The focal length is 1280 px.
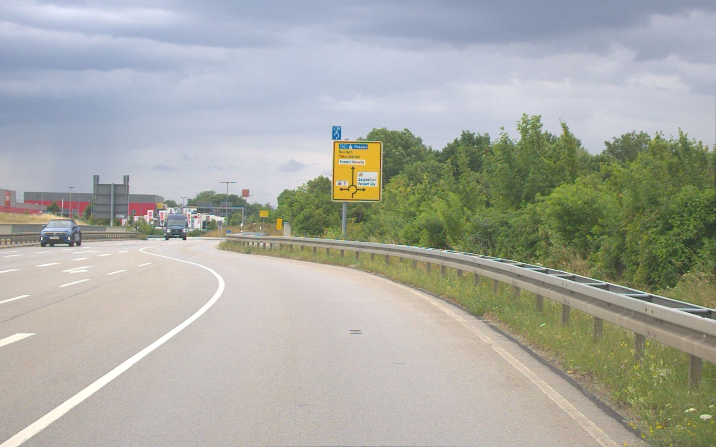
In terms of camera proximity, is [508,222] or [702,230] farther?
[508,222]

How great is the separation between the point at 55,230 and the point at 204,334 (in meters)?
58.2

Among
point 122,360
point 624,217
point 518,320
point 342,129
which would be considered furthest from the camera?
point 342,129

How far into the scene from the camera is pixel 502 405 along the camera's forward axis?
400 inches

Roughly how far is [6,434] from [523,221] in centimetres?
2951

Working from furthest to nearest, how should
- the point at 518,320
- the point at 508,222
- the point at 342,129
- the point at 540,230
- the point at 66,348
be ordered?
1. the point at 342,129
2. the point at 508,222
3. the point at 540,230
4. the point at 518,320
5. the point at 66,348

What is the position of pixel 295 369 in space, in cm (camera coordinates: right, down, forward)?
(-59, 146, 1245)

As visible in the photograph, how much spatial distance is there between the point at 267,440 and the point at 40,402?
8.23 ft

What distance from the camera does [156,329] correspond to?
1687cm

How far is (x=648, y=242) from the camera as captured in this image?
26.8 m

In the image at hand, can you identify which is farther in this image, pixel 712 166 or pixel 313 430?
pixel 712 166

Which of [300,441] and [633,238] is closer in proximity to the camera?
[300,441]

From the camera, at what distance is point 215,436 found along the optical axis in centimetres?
872

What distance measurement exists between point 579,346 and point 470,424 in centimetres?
452

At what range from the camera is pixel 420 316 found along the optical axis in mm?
18925

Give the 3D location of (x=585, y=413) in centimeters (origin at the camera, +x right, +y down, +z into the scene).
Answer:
(176, 148, 979)

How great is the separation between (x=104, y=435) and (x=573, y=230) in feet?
83.8

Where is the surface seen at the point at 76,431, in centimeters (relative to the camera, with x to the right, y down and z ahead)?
(-194, 147, 889)

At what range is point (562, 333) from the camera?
15163 millimetres

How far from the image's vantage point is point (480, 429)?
9.10m

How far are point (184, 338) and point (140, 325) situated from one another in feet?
6.91

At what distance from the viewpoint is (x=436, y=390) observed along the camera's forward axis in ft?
36.0

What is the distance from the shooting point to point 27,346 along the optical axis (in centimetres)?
1451
